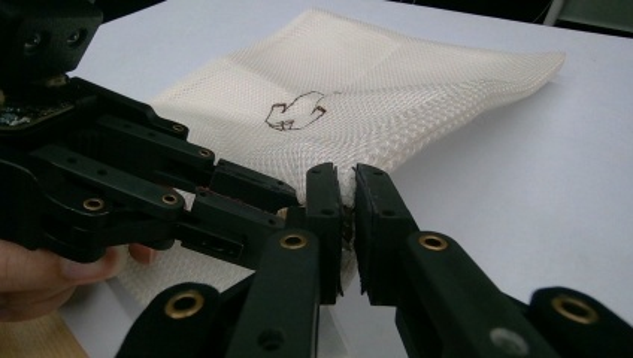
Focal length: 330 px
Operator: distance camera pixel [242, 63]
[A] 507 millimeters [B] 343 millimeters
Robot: B
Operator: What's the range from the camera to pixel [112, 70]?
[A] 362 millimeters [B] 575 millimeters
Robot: A
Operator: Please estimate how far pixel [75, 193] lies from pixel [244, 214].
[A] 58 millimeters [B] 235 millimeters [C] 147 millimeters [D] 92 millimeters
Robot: A
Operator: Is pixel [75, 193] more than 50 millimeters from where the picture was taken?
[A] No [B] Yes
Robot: B
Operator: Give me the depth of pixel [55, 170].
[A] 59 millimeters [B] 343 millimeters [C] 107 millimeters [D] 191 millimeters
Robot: C
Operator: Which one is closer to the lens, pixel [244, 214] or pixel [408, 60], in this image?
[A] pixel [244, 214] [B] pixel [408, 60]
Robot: A
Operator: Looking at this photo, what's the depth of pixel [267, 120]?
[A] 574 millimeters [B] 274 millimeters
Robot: B
